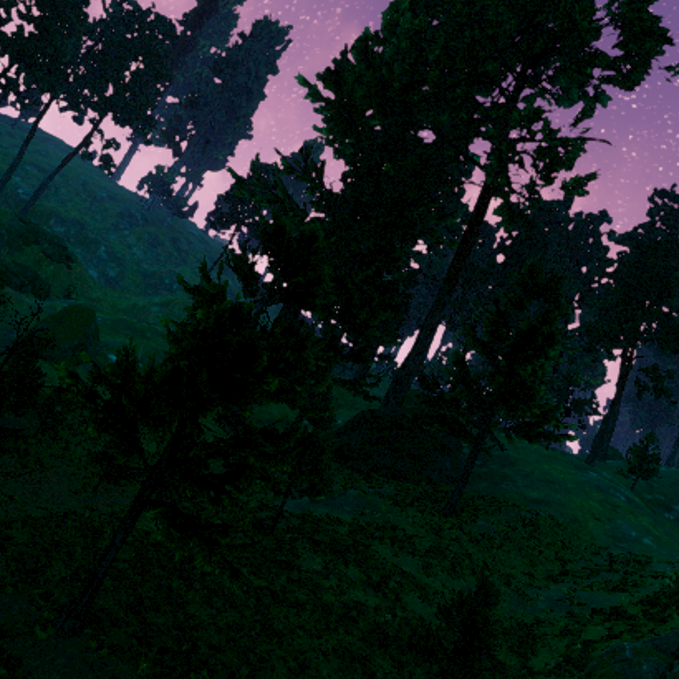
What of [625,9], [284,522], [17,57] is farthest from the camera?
[17,57]

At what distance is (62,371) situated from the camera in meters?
11.3

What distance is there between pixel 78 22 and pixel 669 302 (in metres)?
80.7

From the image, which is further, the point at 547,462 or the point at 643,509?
the point at 547,462

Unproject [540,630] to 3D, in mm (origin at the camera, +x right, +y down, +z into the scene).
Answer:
(7842, 11245, 23210)

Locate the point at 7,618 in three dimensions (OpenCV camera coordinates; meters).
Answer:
(-7.77, 6.38, 12.84)

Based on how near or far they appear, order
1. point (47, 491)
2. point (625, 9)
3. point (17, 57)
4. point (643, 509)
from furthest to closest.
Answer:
point (17, 57) > point (643, 509) > point (625, 9) > point (47, 491)

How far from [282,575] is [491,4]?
123ft

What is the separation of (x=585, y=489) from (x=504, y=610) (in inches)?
817

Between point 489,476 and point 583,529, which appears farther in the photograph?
point 489,476

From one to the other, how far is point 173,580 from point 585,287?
6554cm

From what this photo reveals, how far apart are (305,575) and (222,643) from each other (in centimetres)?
611

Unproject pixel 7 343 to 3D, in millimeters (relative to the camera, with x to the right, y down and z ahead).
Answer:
(-25805, 150, 39954)

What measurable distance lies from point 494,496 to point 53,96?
72.3 m

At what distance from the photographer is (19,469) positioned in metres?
24.5

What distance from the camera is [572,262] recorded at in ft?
264

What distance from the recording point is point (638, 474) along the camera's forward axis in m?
50.7

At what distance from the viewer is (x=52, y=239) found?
63.4 m

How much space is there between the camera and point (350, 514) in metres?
29.5

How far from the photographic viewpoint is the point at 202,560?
39.0 feet

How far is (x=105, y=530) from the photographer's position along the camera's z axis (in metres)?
20.6

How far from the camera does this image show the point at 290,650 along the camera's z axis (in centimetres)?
1482

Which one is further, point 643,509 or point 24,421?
point 643,509
